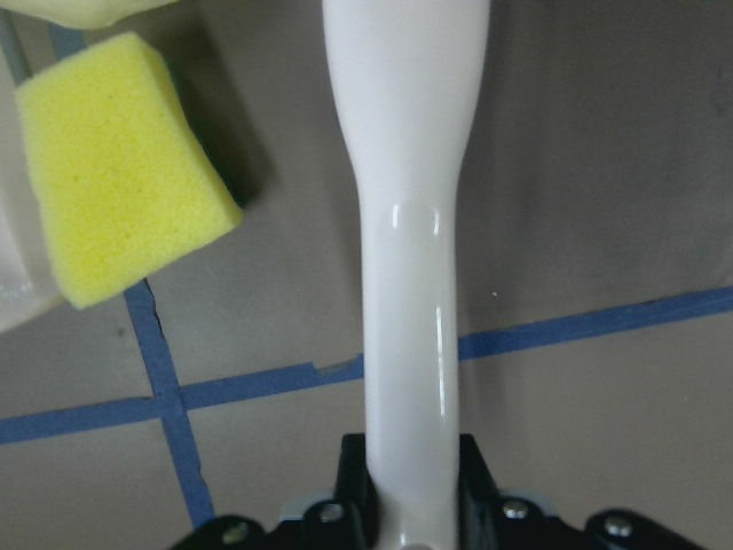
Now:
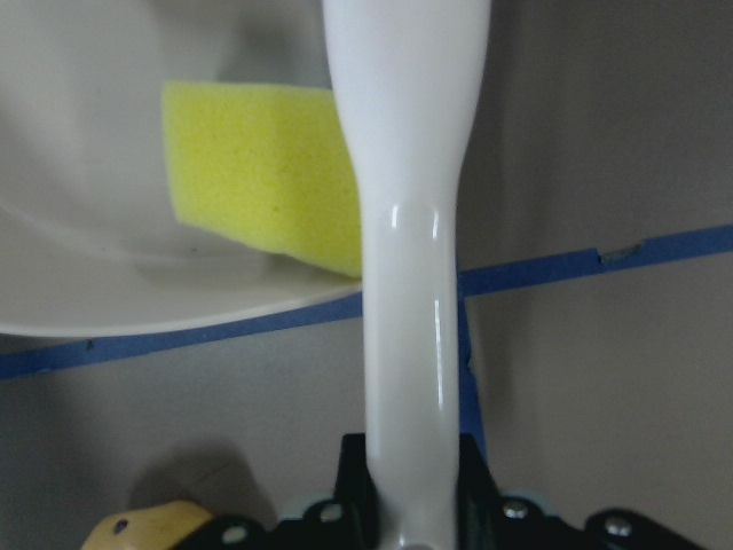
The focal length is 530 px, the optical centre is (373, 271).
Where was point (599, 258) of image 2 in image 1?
[317, 371]
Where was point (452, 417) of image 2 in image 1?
moved
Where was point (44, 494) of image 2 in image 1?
out of view
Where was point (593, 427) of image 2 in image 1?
hidden
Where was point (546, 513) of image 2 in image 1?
on the gripper
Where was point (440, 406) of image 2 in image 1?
moved
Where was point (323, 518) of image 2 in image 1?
on the gripper
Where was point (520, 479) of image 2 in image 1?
out of view
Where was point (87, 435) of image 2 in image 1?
out of view
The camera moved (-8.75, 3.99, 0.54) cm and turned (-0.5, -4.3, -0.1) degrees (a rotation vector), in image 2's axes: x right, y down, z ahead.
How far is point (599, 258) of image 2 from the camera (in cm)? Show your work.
Match in image 1: (317, 371)
Lens distortion: small
Without the rotation = (317, 371) rotated by (0.5, 4.3, 0.1) degrees = (357, 366)
Parallax in x = 357 - 599 = -242 px
Pixels from centre = 357 - 373 = -16 px
Depth = (focal length × move right - pixels from centre × move ahead) / parallax = (530 × (-8.75) - (-16) × 0.54) / (-242) = (-4637.5 - (-8.64)) / (-242) = -4628.86 / (-242) = 19.1 cm
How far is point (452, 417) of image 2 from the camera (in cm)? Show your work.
Match in image 1: it moved, so can't triangulate
Estimated depth ≈ 12.4 cm
